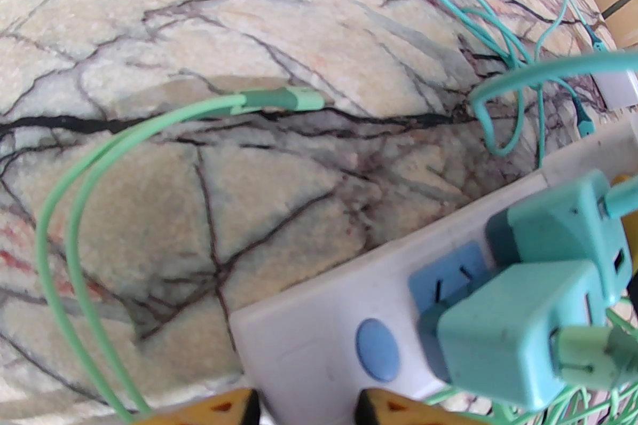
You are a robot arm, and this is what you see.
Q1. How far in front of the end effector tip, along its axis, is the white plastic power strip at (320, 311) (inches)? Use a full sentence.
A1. Only counting the approach direction, the white plastic power strip at (320, 311) is forward of the fingertip plane by 0.5 inches.

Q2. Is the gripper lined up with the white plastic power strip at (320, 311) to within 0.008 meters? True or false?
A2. false

